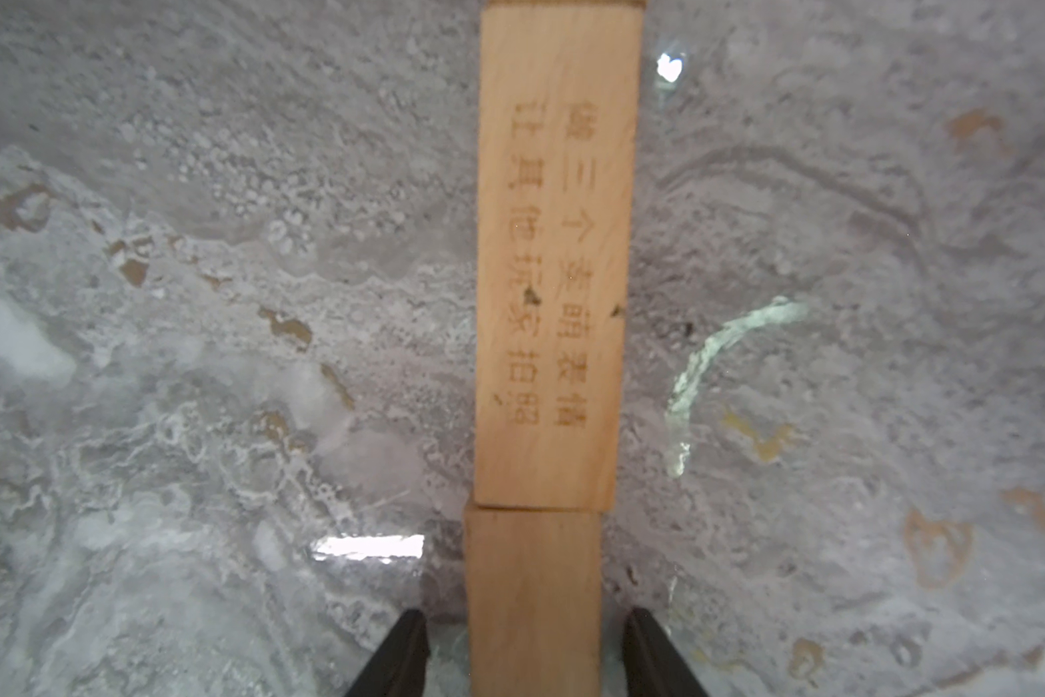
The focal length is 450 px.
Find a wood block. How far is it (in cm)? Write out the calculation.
Position in the image: (530, 551)
Edges: (470, 646), (599, 646)
Size in pixels = 599 - 470 = 129 px
True size ~ 2.4 cm
Distance from the camera = focal length * true size / size in pixels = 450 * 2.4 / 129 = 8.4 cm
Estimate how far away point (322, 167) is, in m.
0.087
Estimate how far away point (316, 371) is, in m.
0.093
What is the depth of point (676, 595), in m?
0.096
